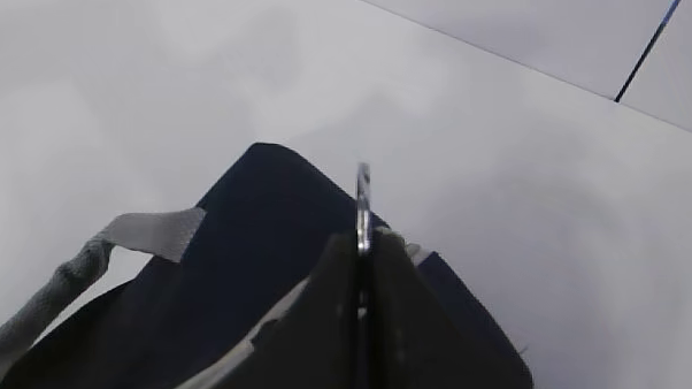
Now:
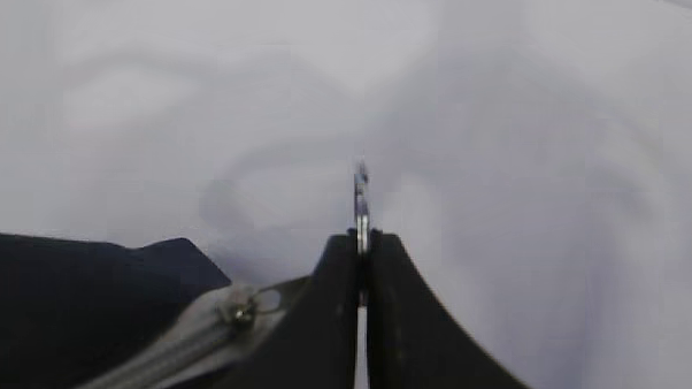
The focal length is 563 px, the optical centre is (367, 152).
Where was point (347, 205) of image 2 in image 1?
hidden
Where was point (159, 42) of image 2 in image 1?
[270, 121]
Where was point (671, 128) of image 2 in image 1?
[663, 222]
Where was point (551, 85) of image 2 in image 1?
[570, 181]
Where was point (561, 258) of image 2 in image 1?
[573, 315]
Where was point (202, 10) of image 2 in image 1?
[304, 100]
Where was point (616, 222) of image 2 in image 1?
[617, 291]
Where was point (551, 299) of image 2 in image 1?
[564, 346]
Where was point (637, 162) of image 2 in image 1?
[635, 247]
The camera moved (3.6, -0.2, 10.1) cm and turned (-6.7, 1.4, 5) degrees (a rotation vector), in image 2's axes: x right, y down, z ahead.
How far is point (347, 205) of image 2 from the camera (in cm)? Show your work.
Match in image 1: hidden, so can't triangulate
Depth by eye ≈ 30.3 cm
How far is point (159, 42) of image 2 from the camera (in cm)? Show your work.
Match in image 1: (270, 121)
Lens distortion: small
Without the rotation = (270, 121) rotated by (6.7, -1.4, -5) degrees = (249, 63)
Parallax in x = 249 - 159 = 90 px
Pixels from centre = 249 - 367 = -118 px
Depth = (focal length * move right - pixels from centre * move ahead) / parallax = (563 * 3.6 - (-118) * 10.1) / 90 = (2026.8 - (-1191.8)) / 90 = 3218.6 / 90 = 35.8 cm
